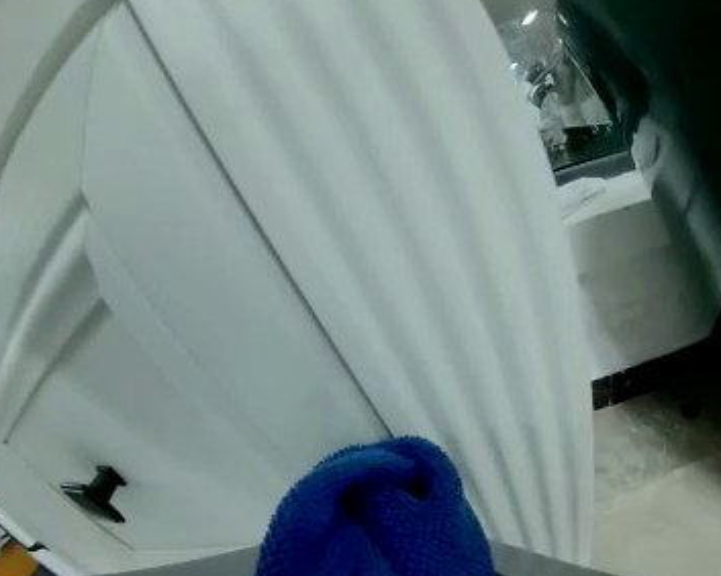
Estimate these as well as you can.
Input: What's the z-distance of the spot at pixel 650,266 from the camera?
Options: 463 millimetres | 738 millimetres
Output: 463 millimetres
Input: Tell me the distance from the viewpoint to the spot at pixel 623,442.
Options: 232 millimetres | 466 millimetres
Output: 466 millimetres
Input: How much distance separates the camera from the spot at pixel 587,144?
Options: 961 millimetres | 1467 millimetres
Output: 961 millimetres
Input: Using depth, how far is the spot at pixel 623,442 from the spot at pixel 650,266?
Options: 365 millimetres | 218 millimetres
Output: 365 millimetres
Input: Depth ordering question: the spot at pixel 568,129 in front of the spot at pixel 644,272 relative to the camera?
Options: Yes | No
Output: No
Input: Say how far the spot at pixel 568,129 is from the spot at pixel 656,442.
Options: 1579 millimetres | 1061 millimetres | 3498 millimetres | 2350 millimetres
Output: 1061 millimetres
Input: What's the distance from my viewpoint to the spot at pixel 656,442?
Options: 421 millimetres | 247 millimetres | 145 millimetres
Output: 421 millimetres
Input: What's the camera depth reading for the spot at pixel 648,282?
Options: 231 millimetres | 113 millimetres | 473 millimetres | 55 millimetres
Output: 473 millimetres
